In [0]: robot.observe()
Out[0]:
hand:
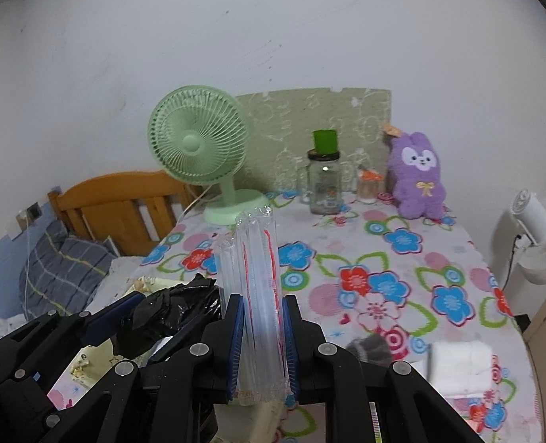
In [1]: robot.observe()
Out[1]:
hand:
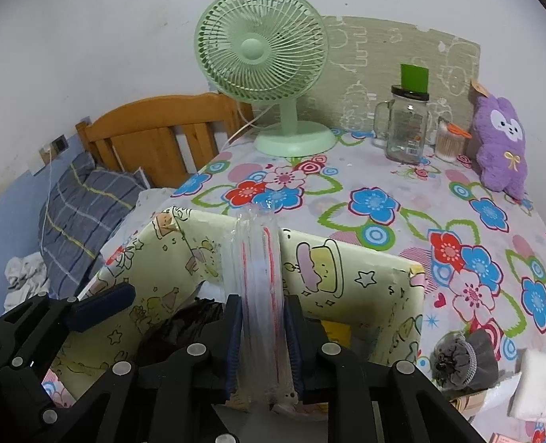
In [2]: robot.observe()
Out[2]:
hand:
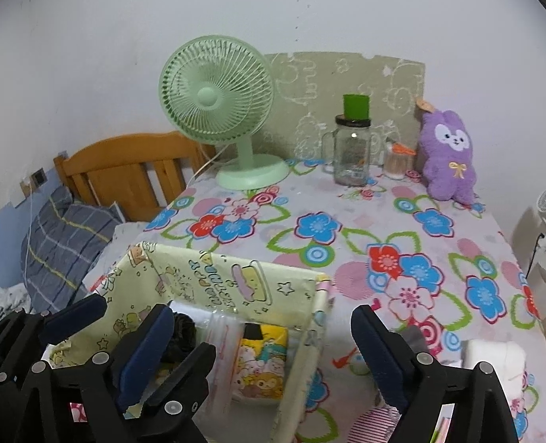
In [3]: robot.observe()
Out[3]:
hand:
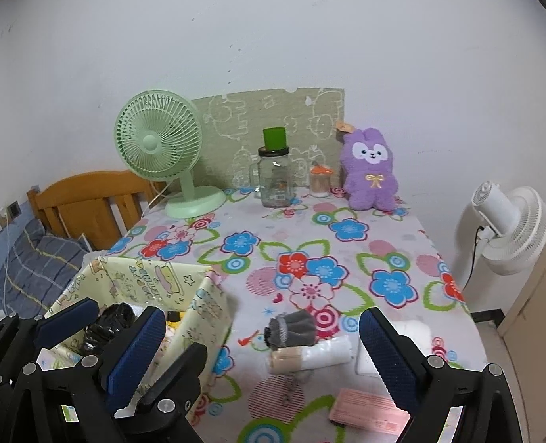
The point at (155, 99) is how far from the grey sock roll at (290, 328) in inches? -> 19.1 in
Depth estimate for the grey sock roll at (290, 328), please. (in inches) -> 9.8 in
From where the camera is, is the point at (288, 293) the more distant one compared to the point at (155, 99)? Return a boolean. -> False
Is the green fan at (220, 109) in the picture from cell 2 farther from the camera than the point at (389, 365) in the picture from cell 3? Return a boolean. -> True
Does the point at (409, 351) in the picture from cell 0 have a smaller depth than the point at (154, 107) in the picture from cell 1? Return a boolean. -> True
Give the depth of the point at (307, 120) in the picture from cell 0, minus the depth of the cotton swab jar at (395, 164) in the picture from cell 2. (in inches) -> 4.0 in
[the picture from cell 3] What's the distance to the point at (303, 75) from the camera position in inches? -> 22.0 in
